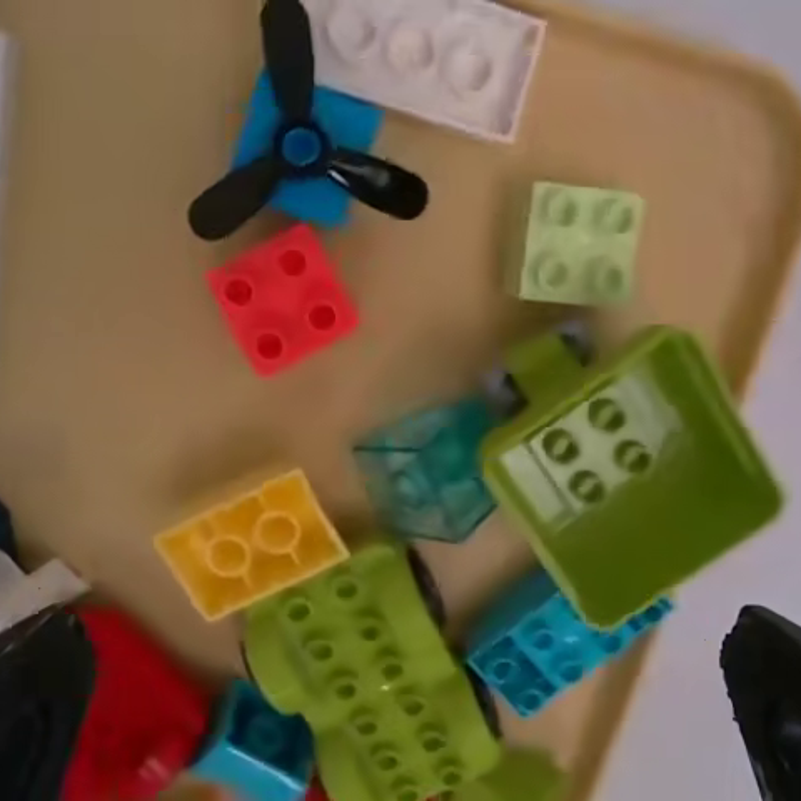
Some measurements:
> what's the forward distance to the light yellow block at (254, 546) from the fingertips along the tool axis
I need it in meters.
0.085 m.
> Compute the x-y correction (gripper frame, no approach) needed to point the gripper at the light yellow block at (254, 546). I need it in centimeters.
Left: 4.4 cm; down: 4.9 cm.
